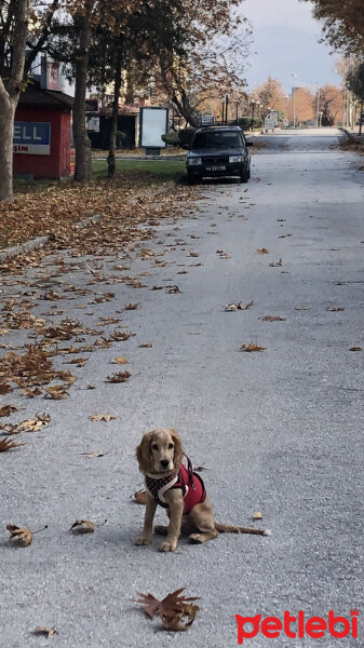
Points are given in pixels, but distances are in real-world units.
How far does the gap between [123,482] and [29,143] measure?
29.8 m

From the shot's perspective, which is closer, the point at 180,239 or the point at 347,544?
the point at 347,544

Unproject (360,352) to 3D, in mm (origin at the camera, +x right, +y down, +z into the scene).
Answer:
(1470, 236, 8117)

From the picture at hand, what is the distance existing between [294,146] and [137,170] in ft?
100

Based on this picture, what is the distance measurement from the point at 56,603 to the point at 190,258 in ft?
36.6

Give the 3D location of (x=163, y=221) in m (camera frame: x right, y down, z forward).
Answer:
(-0.38, -2.13, 20.58)

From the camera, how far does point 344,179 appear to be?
33.5 m

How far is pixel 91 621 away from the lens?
361 centimetres

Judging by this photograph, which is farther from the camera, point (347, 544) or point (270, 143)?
point (270, 143)

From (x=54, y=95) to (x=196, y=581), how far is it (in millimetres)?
31361

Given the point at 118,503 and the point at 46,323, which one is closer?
the point at 118,503

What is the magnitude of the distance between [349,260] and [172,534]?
408 inches

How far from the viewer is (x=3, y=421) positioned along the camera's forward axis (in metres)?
6.31

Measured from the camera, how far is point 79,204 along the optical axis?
22.9m

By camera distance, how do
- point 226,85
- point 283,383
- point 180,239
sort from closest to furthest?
point 283,383, point 180,239, point 226,85

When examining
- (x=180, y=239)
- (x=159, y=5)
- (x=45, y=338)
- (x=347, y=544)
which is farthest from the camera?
(x=159, y=5)

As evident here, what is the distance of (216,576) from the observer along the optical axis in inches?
157

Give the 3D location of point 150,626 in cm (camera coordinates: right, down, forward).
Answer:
(-11, 110, 358)

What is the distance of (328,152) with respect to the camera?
56.0 metres

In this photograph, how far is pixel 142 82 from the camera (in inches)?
1533

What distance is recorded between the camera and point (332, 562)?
4.11 m

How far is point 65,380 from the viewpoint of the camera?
7.39m

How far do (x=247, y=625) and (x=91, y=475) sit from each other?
6.06ft
